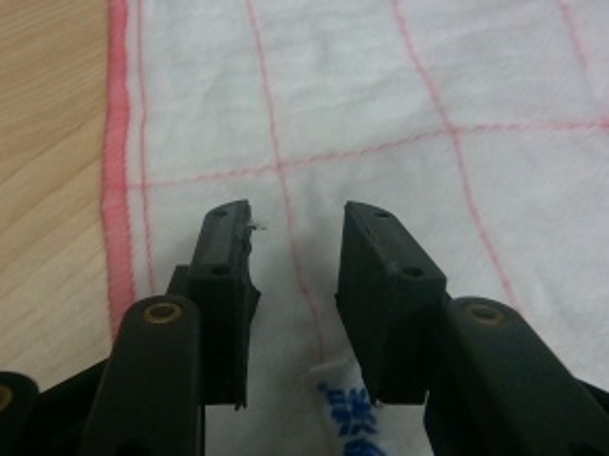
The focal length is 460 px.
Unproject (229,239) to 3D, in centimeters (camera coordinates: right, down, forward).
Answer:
(-1.4, 0.2, 8.2)

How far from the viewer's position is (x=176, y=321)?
6.6cm

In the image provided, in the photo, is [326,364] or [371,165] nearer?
[326,364]

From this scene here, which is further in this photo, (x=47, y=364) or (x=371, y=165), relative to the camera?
(x=371, y=165)

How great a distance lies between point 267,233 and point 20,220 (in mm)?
69

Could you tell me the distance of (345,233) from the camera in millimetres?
95

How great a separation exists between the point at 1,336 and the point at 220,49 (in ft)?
0.35

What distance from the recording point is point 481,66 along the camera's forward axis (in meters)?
0.15

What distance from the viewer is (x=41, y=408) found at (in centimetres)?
5.6

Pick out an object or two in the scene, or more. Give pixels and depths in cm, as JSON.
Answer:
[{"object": "cloth", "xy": [440, 100], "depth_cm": 14.0}, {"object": "small printed label", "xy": [345, 406], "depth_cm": 10.4}]

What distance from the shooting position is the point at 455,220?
124mm

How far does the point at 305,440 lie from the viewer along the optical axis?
0.10m

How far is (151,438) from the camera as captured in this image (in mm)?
47

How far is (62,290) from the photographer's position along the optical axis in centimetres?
11.2

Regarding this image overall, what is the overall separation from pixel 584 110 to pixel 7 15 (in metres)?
0.19

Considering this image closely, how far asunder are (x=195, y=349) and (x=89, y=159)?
9.0cm

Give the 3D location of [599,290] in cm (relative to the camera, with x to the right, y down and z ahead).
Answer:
(7.0, 1.5, 11.8)

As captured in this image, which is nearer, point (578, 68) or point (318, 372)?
point (318, 372)
